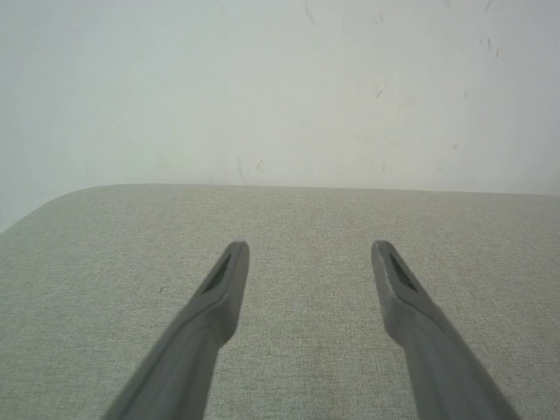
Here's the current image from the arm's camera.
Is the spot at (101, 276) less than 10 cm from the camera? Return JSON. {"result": false}
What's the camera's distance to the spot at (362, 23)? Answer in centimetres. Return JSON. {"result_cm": 45.1}
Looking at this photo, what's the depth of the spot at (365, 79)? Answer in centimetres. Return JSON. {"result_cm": 48.7}
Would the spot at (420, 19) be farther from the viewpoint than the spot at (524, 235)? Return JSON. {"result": true}
